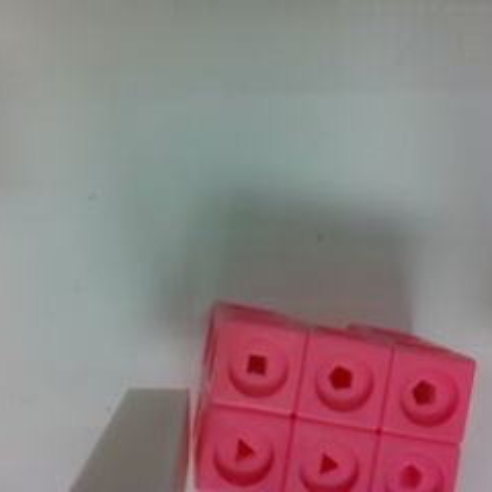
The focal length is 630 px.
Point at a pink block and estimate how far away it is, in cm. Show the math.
Position in the image: (333, 458)
Opposite edges: (289, 454), (372, 467)
Size in the image = sqrt((372 - 289)^2 + (467 - 454)^2) = 84 px
True size: about 1.9 cm
Depth = focal length * true size / size in the image = 630 * 1.9 / 84 = 14.2 cm
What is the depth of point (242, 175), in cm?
18.0
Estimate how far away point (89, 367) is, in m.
0.18
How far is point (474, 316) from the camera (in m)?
0.18
